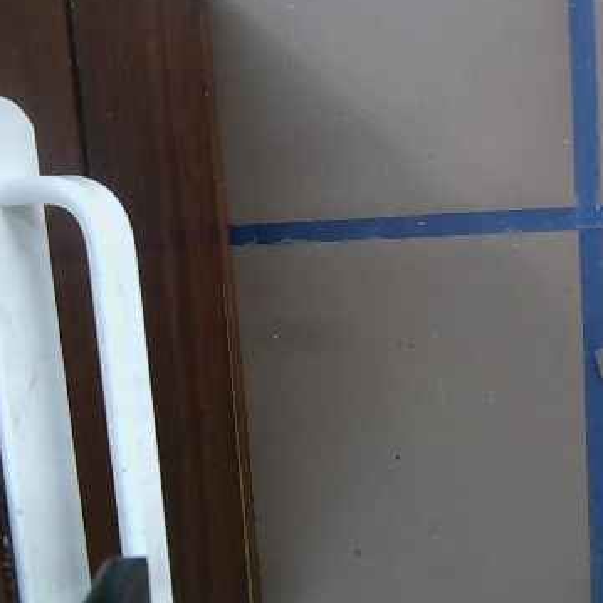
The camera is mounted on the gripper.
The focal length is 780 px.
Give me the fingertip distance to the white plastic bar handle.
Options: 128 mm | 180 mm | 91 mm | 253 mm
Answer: 128 mm
